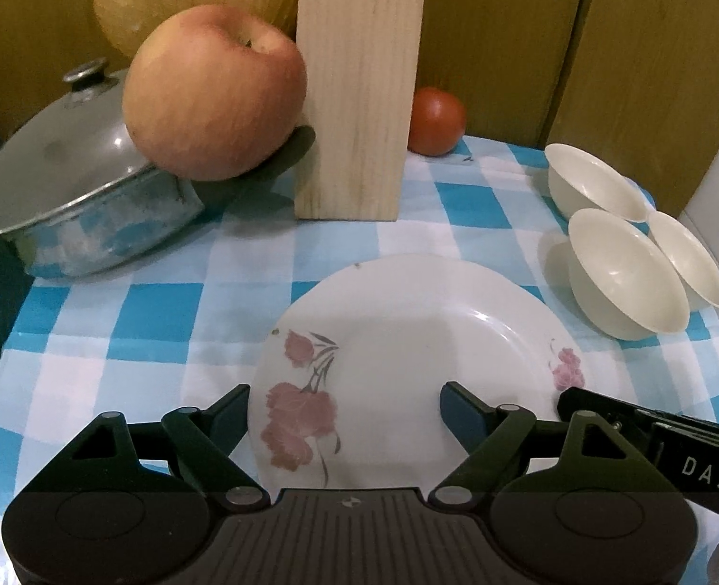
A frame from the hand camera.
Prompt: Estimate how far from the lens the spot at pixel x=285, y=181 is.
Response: Roughly 11 in.

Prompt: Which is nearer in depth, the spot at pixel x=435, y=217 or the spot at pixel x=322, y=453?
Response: the spot at pixel x=322, y=453

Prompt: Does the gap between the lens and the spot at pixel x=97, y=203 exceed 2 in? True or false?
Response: True.

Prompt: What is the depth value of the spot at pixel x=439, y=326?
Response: Looks like 7 in.

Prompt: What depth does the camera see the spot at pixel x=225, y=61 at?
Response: Estimated at 4 in.

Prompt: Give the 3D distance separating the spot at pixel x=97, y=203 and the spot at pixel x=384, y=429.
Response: Around 7 in, point to point.

